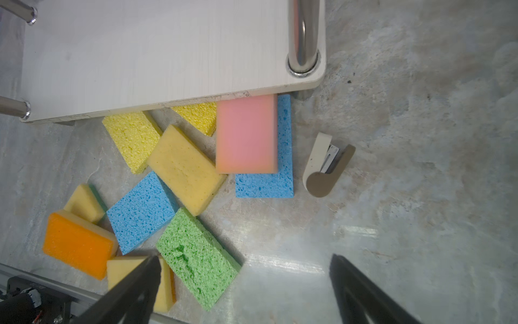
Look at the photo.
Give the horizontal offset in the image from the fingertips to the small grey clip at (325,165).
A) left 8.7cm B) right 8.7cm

B) right 8.7cm

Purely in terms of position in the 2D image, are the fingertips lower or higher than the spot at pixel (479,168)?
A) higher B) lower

B) lower

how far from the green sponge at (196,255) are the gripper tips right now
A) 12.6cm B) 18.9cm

B) 18.9cm

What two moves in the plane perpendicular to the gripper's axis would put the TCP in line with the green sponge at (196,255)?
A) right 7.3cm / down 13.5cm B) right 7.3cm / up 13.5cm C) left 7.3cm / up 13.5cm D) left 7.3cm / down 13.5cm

D) left 7.3cm / down 13.5cm

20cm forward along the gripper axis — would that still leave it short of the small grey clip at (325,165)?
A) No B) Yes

A) No

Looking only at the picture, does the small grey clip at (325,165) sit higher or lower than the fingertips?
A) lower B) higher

B) higher

